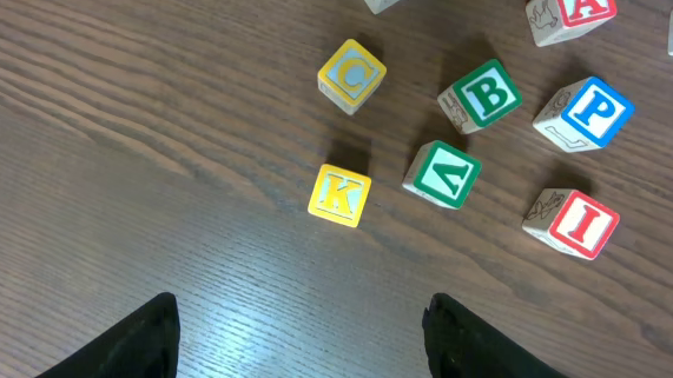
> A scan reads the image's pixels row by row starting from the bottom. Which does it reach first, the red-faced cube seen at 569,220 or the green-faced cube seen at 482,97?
the red-faced cube
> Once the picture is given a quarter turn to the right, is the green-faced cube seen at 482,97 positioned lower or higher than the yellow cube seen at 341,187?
lower
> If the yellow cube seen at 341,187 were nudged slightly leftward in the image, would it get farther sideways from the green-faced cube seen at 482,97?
yes
